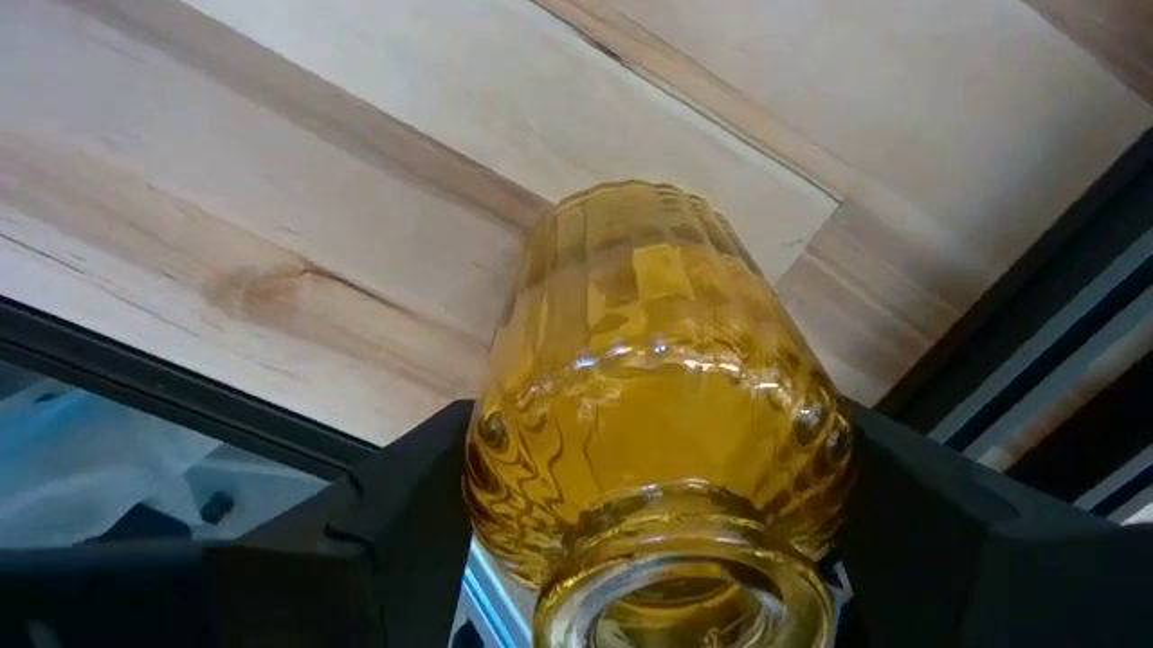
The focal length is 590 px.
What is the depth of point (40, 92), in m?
0.127
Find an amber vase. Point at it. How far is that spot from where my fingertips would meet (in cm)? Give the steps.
Where the fingertips would meet: pixel (646, 424), depth ≈ 10.9 cm
Amber vase: pixel (658, 396), depth ≈ 7.4 cm
Forward = object depth - fingertip depth = 7.4 - 10.9 = -3.5 cm
Right of the fingertips ≈ -0.2 cm
Down from the fingertips ≈ -0.9 cm
Straight-line distance = sqrt(forward^2 + right^2 + down^2) = sqrt((-3.5)^2 + (-0.2)^2 + (-0.9)^2) = 3.6 cm
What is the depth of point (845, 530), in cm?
8.7
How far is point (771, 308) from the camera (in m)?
0.093
